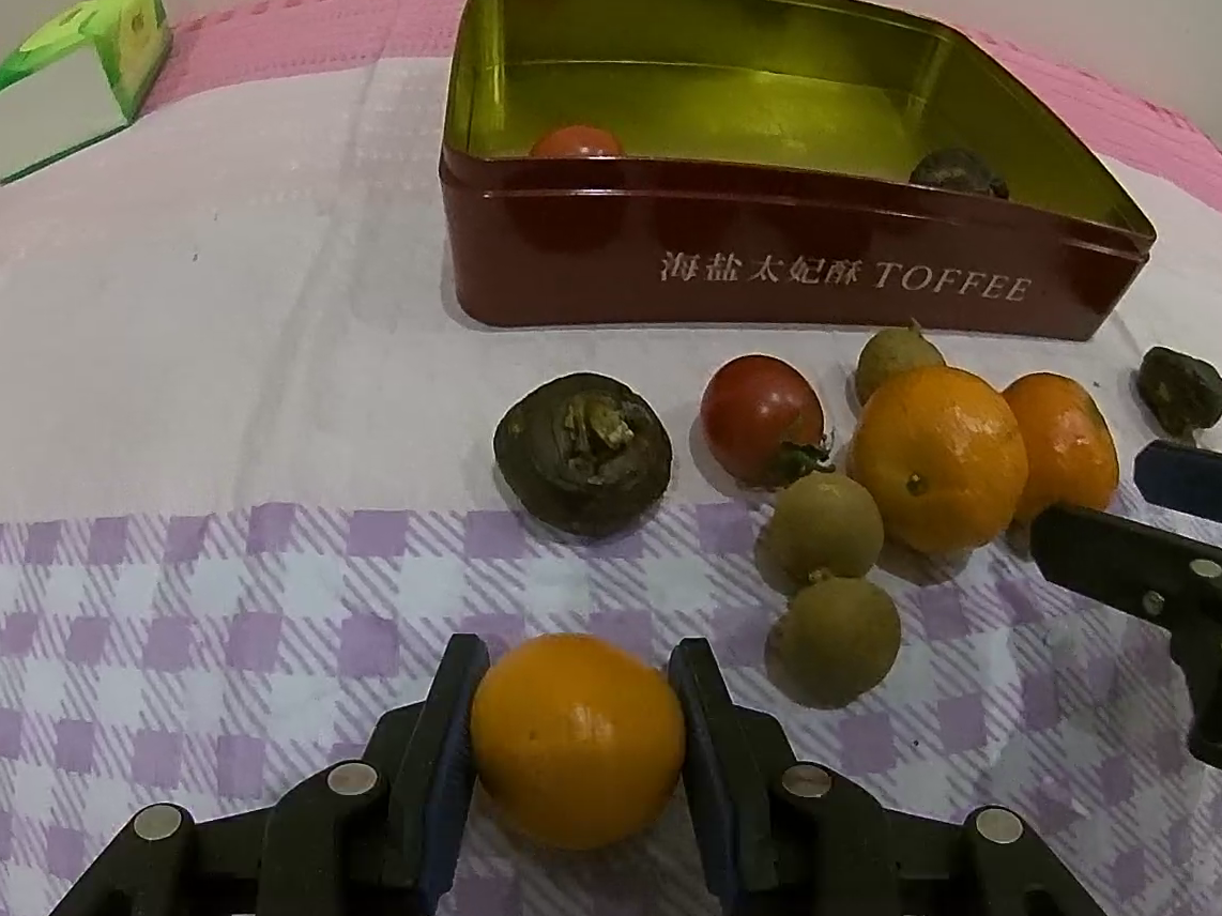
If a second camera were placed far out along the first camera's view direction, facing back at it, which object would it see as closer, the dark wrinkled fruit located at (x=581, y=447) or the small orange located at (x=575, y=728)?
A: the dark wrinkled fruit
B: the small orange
A: the dark wrinkled fruit
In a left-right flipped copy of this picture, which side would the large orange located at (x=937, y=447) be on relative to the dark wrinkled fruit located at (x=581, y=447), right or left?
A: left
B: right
A: left
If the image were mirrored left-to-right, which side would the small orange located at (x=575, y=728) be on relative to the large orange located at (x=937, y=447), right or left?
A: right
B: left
A: right
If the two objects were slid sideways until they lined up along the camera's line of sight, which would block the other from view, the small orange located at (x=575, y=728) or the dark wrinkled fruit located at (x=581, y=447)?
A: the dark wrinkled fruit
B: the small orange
B: the small orange
